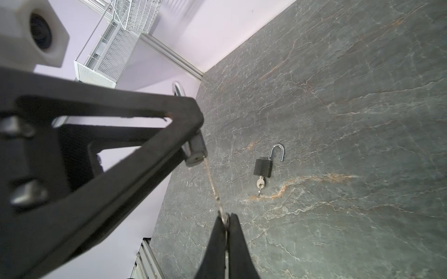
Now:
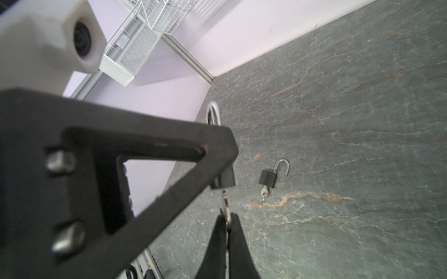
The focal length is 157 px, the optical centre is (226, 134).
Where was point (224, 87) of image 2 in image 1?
[213, 80]
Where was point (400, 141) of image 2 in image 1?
[408, 98]
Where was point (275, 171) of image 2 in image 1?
[270, 158]
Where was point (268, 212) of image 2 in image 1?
[266, 205]
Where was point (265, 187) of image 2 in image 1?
[260, 177]
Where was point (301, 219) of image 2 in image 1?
[302, 208]
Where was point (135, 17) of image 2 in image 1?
[112, 23]
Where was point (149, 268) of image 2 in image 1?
[156, 278]
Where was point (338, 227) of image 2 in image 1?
[345, 211]
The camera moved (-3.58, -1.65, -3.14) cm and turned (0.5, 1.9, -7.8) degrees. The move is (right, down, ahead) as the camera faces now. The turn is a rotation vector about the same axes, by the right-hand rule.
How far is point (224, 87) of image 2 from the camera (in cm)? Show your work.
Same point in image 1: (213, 80)
Lens distortion: small
Corrected for the turn = (213, 80) rotated by (-0.5, -1.9, 7.8) degrees = (215, 80)
Parallax in x = 215 - 224 = -9 px, too small to triangulate
Estimated depth: about 66.9 cm
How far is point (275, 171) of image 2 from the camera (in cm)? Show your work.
Same point in image 1: (270, 158)
Lens distortion: small
Corrected for the turn = (270, 158) rotated by (-0.5, -1.9, 7.8) degrees = (261, 165)
Parallax in x = 261 - 275 = -14 px
Pixels from centre = 261 - 226 = 35 px
Depth = (focal length * move right - pixels from centre * move ahead) / parallax = (157 * (-3.58) - 35 * (-3.14)) / (-14) = (-562.06 - (-109.9)) / (-14) = -452.16 / (-14) = 32.3 cm
